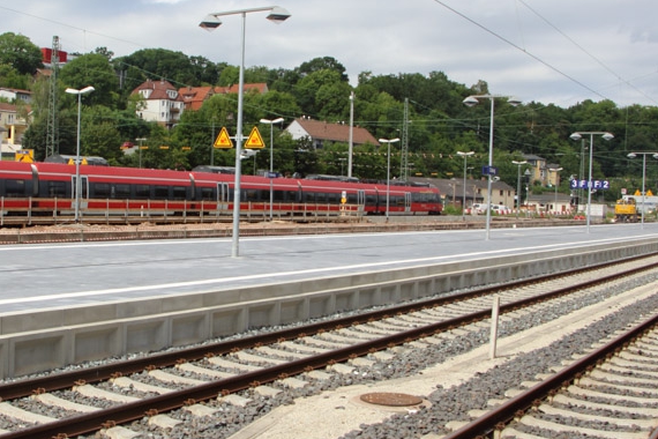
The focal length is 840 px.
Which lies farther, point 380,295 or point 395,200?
point 395,200

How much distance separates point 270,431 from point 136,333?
423 cm

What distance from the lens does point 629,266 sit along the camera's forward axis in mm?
35106

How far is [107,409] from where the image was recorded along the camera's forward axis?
7989 mm

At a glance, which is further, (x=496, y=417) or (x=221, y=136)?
(x=221, y=136)

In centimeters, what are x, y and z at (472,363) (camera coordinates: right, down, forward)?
(205, 206, 1227)

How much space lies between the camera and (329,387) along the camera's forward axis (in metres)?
10.1

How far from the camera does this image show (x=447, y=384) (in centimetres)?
1058

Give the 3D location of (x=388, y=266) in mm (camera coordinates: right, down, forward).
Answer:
(1620, 1290, 23400)

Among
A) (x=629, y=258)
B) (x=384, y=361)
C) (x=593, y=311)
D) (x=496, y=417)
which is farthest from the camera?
(x=629, y=258)

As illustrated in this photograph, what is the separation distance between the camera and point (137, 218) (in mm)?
43853

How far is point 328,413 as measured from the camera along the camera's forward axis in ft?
29.0

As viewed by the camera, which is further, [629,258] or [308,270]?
[629,258]

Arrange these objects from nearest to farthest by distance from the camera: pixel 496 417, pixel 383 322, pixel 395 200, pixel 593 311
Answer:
pixel 496 417, pixel 383 322, pixel 593 311, pixel 395 200

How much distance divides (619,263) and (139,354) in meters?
28.8

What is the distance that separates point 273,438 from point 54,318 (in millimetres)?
4301

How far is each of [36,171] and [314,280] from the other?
2619cm

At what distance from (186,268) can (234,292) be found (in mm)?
6150

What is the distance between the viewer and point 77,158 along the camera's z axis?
38.2 m

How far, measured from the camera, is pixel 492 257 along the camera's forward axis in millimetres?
27454

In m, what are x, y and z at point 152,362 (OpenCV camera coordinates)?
(-2.26, 1.83, 10.63)

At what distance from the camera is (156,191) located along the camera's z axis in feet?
149

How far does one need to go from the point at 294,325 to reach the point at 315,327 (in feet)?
3.35
